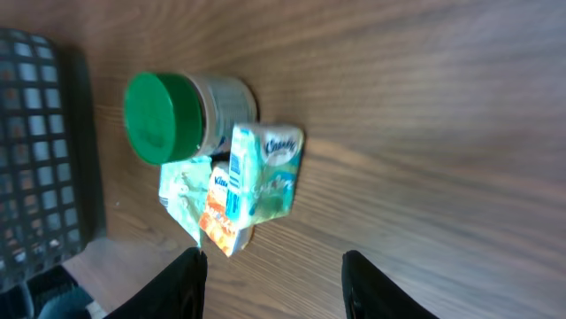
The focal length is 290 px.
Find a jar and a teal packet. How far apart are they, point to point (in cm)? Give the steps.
Jar: at (183, 109), depth: about 18.5 cm
Teal packet: at (266, 151), depth: about 19.5 cm
Offset across the image: about 6.0 cm
Depth offset = 19.5 - 18.5 = 1.0 cm
Distance = sqrt(offset across the image^2 + depth offset^2) = sqrt(6.0^2 + 1.0^2) = 6.1 cm
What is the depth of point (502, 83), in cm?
14.7
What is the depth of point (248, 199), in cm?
20.2
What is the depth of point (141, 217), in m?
0.413
